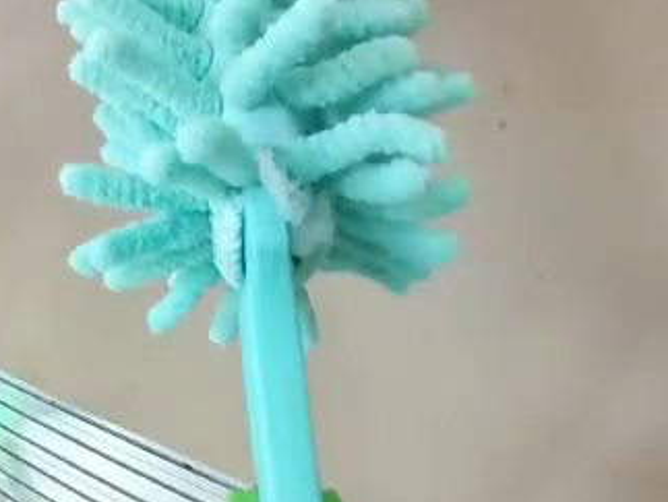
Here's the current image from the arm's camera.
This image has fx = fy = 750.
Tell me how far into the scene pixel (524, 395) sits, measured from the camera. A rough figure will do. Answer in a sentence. Pixel (524, 395) has a depth from the camera of 16in.
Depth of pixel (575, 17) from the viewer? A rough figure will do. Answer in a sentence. Pixel (575, 17) lies at roughly 16in from the camera.
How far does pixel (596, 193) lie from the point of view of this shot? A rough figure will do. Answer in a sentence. The distance from the camera to pixel (596, 193) is 16in.
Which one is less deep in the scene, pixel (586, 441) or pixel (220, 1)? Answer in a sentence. Of pixel (586, 441) and pixel (220, 1), the camera is closer to pixel (220, 1).
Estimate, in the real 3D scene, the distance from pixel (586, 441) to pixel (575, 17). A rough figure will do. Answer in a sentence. Pixel (575, 17) lies at a distance from pixel (586, 441) of about 9in.
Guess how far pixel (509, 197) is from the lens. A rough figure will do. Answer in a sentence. The camera is separated from pixel (509, 197) by 17in.
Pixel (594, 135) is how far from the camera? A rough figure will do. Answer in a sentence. Seen from the camera, pixel (594, 135) lies at a depth of 16in.
